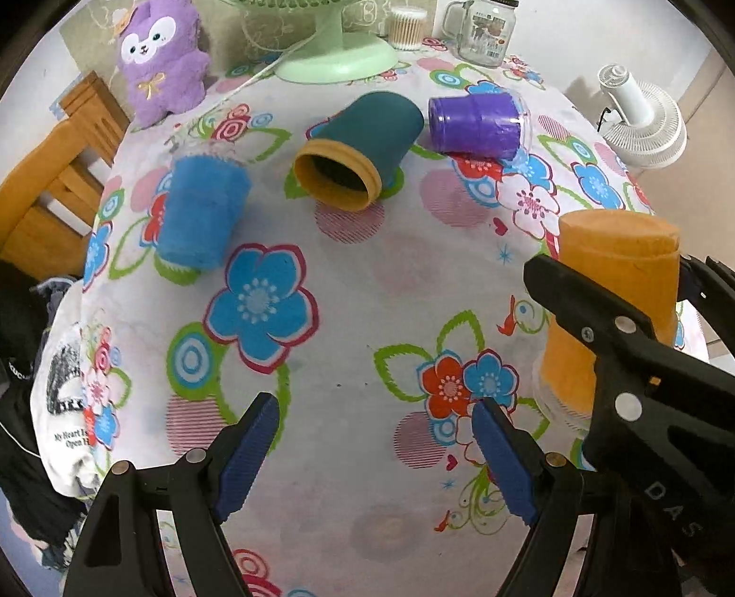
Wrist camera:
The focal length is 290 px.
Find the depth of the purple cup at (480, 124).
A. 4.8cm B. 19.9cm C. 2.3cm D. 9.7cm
B
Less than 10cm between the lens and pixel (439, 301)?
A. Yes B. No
B
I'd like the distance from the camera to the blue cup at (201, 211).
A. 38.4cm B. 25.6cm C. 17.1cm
C
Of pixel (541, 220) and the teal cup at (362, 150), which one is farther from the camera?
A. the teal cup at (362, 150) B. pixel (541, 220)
B
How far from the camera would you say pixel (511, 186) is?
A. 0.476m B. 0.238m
B
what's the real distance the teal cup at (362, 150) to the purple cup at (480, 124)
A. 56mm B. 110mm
B
